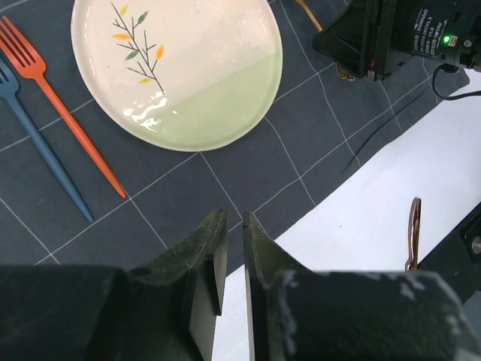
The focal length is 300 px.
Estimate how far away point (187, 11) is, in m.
0.30
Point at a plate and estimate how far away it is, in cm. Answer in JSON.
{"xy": [184, 71], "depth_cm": 30.2}
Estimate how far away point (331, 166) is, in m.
0.38
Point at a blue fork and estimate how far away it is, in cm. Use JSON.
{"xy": [57, 168], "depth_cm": 26.9}
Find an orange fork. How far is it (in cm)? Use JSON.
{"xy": [19, 50], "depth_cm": 25.4}
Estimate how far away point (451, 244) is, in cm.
48.0
